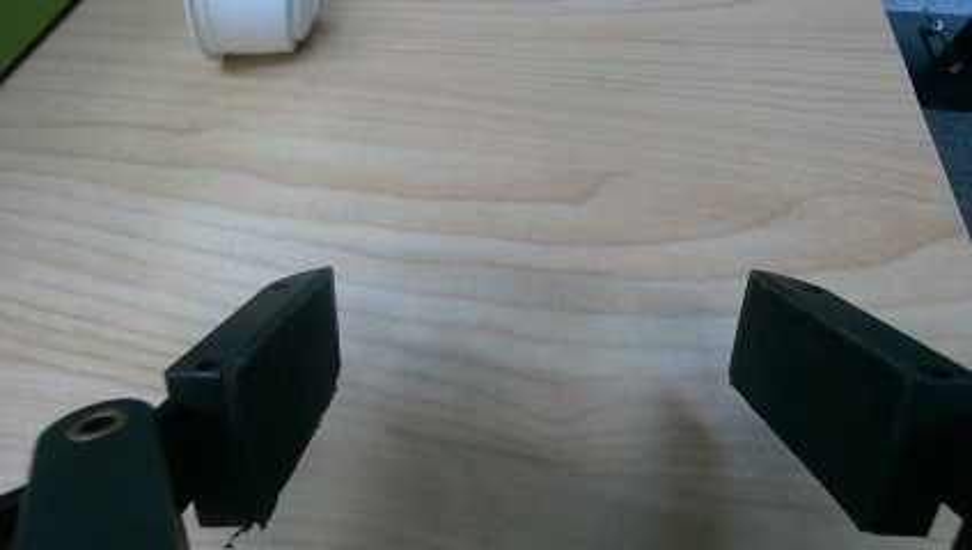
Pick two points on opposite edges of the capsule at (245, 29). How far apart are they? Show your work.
True span ≈ 3.7 cm
Edge pixels: (191, 29), (310, 29)
Span in pixels = 310 - 191 = 119 px
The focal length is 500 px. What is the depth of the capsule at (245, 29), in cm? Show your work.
Depth = focal length × true span / span in pixels = 500 × 3.7 / 119 = 15.5 cm
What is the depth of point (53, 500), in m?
0.05
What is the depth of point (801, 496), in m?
0.10
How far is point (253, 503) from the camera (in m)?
0.07
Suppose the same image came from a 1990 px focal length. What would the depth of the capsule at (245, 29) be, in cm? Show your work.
Depth = focal length × true span / span in pixels = 1990 × 3.7 / 119 = 61.9 cm
